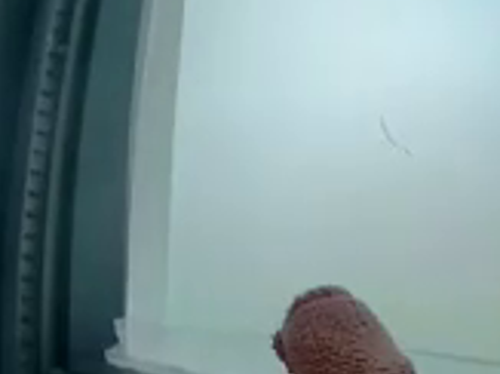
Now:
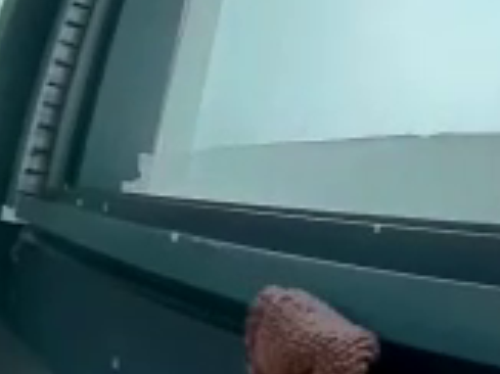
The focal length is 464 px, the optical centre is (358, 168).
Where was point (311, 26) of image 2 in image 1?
[266, 205]
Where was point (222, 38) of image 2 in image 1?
[175, 197]
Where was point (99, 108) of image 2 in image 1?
[73, 281]
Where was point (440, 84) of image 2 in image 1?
[390, 280]
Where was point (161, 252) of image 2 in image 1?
out of view
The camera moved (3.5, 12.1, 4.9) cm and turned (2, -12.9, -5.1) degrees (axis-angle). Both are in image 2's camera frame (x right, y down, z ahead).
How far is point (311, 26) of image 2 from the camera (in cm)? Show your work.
Match in image 1: (266, 205)
Lens distortion: small
Corrected for the turn = (266, 205) rotated by (-2, 12.9, 5.1) degrees = (368, 217)
Parallax in y = 217 - 26 = 191 px
Pixels from centre = 217 - 168 = 49 px
Depth = (focal length * move down - pixels from centre * move ahead) / parallax = (464 * 12.1 - 49 * 4.9) / 191 = (5614.4 - 240.1) / 191 = 5374.3 / 191 = 28.1 cm
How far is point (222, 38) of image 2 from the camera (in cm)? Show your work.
Match in image 1: (175, 197)
Lens distortion: too large to triangulate
Estimated depth ~ 32.6 cm
